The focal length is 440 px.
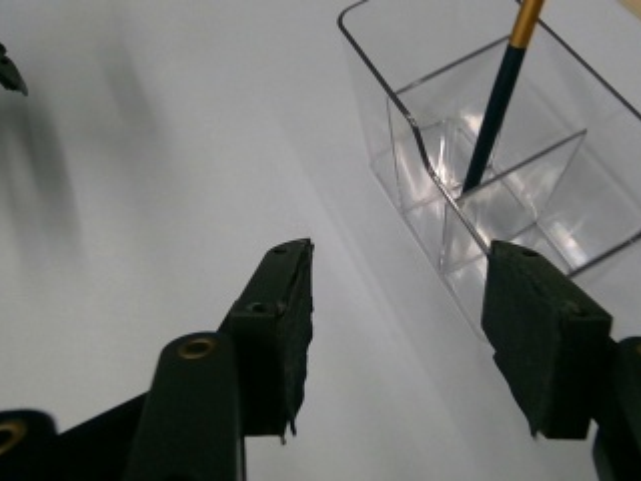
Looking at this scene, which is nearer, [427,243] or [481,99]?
[481,99]

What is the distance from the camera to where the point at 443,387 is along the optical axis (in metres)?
0.201

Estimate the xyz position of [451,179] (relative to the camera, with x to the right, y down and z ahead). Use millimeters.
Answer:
(73, -34, 238)

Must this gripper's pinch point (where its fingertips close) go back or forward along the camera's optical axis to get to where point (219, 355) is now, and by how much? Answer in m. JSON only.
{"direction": "back", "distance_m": 0.044}

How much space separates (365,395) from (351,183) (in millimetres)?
118

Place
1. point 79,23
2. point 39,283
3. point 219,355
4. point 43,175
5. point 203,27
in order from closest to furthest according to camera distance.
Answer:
point 219,355, point 39,283, point 43,175, point 203,27, point 79,23

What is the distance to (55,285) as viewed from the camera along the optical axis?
10.79 inches

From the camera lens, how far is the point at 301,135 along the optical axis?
0.278 metres

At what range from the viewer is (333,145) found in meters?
0.269

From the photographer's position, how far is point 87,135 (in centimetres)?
31.9

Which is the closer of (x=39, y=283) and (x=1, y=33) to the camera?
(x=39, y=283)

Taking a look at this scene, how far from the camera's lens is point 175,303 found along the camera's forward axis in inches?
9.86

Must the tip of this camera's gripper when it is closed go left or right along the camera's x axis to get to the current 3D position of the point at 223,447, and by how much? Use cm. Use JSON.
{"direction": "left", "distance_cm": 2.9}

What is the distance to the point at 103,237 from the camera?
0.918 feet

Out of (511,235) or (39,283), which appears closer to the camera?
(511,235)

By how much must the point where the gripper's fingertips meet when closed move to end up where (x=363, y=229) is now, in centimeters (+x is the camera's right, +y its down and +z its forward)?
(0.6, -1.3, 13.1)

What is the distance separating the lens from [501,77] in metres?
0.160

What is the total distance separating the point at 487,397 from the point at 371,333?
0.062 meters

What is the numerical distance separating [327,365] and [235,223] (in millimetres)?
101

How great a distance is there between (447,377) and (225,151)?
0.192m

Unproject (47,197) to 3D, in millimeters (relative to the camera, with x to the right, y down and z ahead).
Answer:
(-181, -29, 304)

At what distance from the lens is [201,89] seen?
1.029ft

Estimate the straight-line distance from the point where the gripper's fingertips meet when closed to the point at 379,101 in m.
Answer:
0.083

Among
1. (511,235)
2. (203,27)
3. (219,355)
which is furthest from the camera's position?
(203,27)

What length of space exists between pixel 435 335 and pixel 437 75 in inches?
4.78

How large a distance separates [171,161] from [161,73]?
8.2cm

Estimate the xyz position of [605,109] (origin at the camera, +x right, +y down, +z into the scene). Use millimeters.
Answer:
(96, -44, 139)
